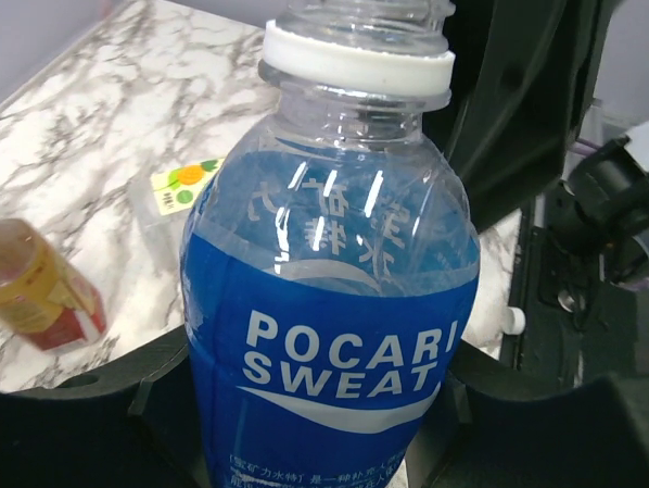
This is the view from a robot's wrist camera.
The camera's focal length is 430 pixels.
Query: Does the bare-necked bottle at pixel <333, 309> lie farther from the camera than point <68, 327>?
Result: No.
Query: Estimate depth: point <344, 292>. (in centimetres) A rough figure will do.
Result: Close to 6 cm.
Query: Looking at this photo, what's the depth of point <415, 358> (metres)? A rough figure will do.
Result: About 0.07 m.
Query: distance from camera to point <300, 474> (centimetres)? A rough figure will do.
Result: The depth is 8 cm.
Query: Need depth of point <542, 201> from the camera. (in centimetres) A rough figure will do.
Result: Roughly 57 cm.
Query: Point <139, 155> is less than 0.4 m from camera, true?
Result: No.
